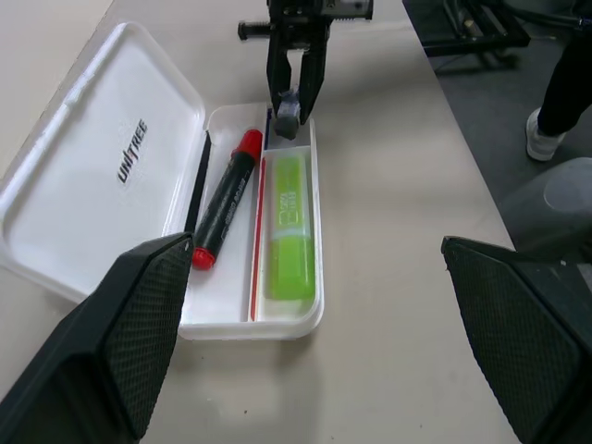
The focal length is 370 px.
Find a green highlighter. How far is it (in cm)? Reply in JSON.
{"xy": [292, 249], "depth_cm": 20.3}
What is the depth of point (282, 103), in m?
0.275
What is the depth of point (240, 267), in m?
0.222
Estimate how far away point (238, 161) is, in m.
0.255
